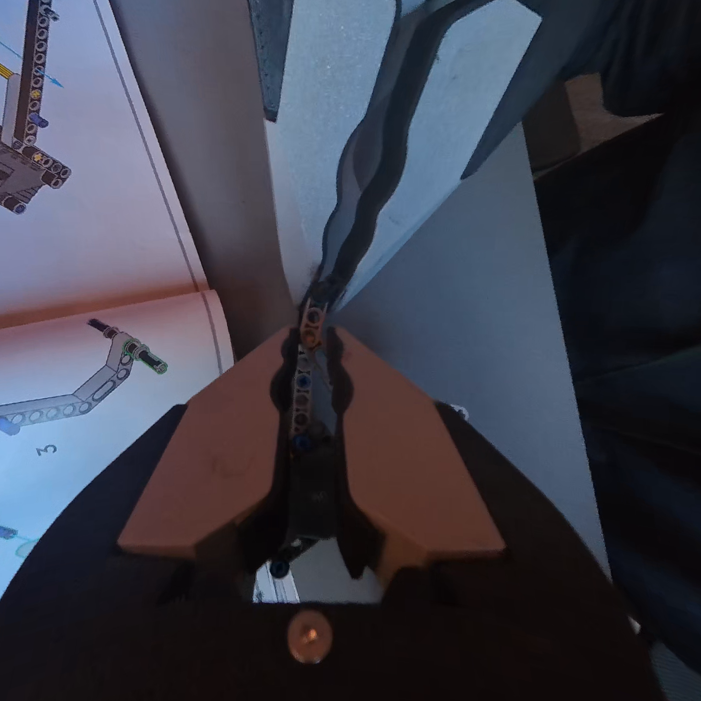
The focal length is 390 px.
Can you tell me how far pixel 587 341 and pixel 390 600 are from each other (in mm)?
275

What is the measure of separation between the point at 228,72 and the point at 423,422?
0.635 ft

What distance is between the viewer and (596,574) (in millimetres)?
63

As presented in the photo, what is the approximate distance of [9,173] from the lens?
142 mm

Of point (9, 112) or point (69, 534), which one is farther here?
point (9, 112)

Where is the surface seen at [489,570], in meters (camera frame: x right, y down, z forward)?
(0.022, 0.035, 0.062)

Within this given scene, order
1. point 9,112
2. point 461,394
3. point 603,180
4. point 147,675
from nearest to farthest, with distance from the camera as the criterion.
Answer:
1. point 147,675
2. point 9,112
3. point 461,394
4. point 603,180

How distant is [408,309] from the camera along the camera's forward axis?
0.215m

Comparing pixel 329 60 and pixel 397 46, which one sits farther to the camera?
pixel 397 46

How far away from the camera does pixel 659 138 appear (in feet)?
0.864

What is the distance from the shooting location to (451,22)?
10.3 centimetres

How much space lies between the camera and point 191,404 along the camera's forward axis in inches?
3.57

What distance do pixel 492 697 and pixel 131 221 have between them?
18.5 centimetres

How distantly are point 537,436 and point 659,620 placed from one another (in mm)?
161

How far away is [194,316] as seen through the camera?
141 millimetres

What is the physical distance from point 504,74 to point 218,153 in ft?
0.408

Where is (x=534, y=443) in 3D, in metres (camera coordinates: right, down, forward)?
(0.109, 0.057, 0.242)

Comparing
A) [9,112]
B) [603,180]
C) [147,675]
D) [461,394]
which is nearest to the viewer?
[147,675]

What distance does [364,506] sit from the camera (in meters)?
0.070

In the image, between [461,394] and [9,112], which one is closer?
[9,112]

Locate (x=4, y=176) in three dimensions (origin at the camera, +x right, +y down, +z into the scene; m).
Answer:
(-0.136, -0.068, 0.141)

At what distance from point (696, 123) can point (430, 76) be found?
0.217 metres

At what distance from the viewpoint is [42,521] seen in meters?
0.123
